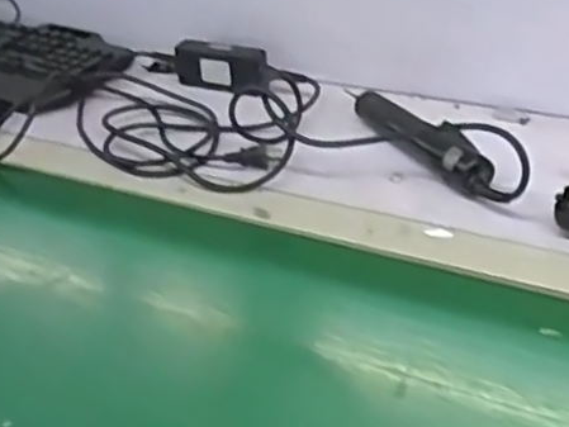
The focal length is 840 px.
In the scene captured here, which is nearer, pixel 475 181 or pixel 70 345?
pixel 475 181

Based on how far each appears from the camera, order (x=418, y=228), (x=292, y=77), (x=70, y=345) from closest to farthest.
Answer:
(x=418, y=228), (x=292, y=77), (x=70, y=345)

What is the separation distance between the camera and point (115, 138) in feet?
2.877

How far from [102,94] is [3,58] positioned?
0.141 m

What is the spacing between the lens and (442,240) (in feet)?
2.363

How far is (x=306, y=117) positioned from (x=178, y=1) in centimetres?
114.6

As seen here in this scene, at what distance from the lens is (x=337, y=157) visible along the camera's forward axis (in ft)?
2.665

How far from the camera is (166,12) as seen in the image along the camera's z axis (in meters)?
1.925

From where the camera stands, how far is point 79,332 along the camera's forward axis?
169.7cm

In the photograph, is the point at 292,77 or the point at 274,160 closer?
the point at 274,160

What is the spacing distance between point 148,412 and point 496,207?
140.8 cm

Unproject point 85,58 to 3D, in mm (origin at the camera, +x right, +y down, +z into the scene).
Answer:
(-247, -192, 1021)

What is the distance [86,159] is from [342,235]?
295 mm

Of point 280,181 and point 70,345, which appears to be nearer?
point 280,181

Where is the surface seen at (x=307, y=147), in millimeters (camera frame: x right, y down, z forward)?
(22, -65, 809)

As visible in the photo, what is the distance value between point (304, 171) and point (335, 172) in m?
0.030

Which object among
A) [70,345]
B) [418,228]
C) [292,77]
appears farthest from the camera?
[70,345]

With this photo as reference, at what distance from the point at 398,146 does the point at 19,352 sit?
125.2cm

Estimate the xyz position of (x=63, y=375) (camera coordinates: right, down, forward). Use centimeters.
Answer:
(-49.5, 36.0, 190.6)

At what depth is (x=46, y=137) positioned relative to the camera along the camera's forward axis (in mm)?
866

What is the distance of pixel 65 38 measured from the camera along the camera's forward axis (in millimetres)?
1049

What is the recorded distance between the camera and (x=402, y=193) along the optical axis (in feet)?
2.578

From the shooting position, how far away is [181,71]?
39.47 inches
